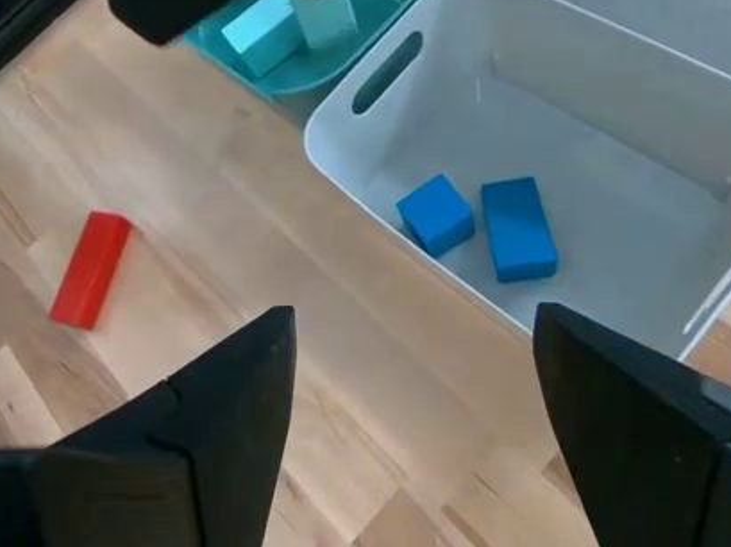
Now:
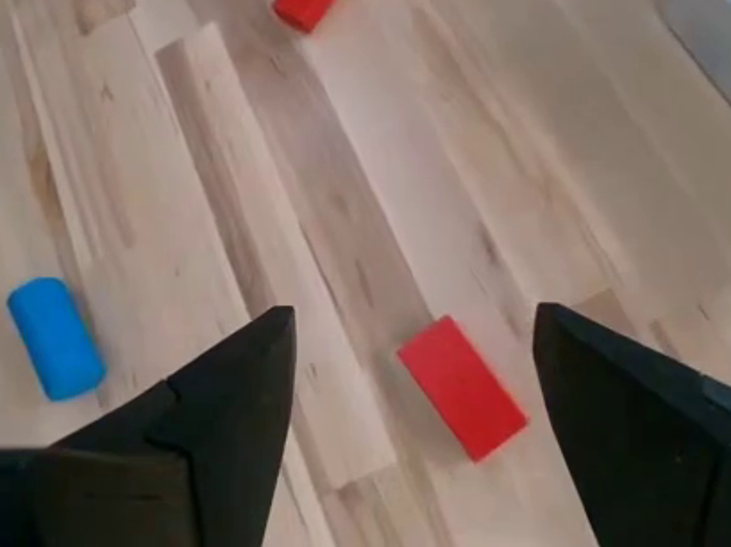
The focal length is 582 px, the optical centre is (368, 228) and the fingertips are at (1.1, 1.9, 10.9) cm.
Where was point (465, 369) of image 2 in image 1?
out of view
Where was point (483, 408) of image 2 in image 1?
out of view
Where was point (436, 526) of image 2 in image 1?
out of view
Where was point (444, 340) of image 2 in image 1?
out of view
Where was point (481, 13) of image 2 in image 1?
[227, 262]
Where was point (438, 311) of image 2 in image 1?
out of view
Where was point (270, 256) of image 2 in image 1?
out of view
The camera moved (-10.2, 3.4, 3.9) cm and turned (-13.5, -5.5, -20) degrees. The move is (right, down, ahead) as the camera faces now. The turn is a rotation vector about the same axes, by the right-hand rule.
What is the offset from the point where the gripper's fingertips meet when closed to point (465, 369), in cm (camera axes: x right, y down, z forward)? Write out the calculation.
Same point in image 1: out of view, so can't triangulate
Estimated depth: about 26.6 cm
Right of the camera = (x - centre x) * depth / focal length = (465 - 368) * 26.6 / 582 = 4.4 cm
Down from the camera = (y - centre y) * depth / focal length = (369 - 228) * 26.6 / 582 = 6.4 cm
Offset = (right, down, depth) - fingertips = (4.4, 6.4, 26.6) - (1.1, 1.9, 10.9) = (3.3, 4.5, 15.7) cm
Is that point where the fingertips would close? no
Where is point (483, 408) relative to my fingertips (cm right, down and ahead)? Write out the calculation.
Same point in image 1: out of view, so can't triangulate
Estimated depth: about 26.0 cm
Right of the camera = (x - centre x) * depth / focal length = (483 - 368) * 26.0 / 582 = 5.1 cm
Down from the camera = (y - centre y) * depth / focal length = (408 - 228) * 26.0 / 582 = 8.0 cm
Offset = (right, down, depth) - fingertips = (5.1, 8.0, 26.0) - (1.1, 1.9, 10.9) = (4.0, 6.1, 15.1) cm
Is that point where the fingertips would close? no
